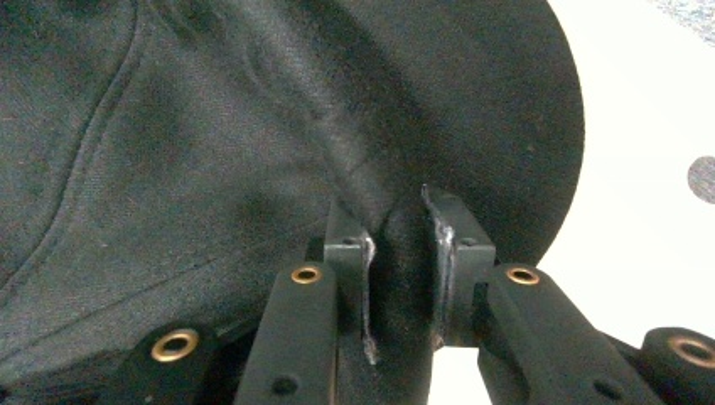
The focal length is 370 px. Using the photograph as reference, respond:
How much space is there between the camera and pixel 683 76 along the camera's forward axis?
34.7 cm

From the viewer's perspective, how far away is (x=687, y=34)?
34.9 cm

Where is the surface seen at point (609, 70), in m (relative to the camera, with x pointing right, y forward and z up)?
(0.251, 0.361, 0.131)

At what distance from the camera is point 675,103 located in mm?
347

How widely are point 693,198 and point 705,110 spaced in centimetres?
8.4

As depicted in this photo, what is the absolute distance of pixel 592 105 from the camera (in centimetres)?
36.0

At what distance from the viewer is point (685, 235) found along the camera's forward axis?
33.5 cm

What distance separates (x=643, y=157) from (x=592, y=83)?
8.6 centimetres

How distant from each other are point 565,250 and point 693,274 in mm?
107

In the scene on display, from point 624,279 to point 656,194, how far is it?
85 mm

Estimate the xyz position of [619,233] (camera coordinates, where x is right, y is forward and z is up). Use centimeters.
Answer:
(24.9, 34.5, -3.0)

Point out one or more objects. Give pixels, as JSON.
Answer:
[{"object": "dark cloth", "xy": [209, 144]}]

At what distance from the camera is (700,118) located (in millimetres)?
341

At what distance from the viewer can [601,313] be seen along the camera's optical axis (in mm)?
345

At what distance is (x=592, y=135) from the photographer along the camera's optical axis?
35.8 cm
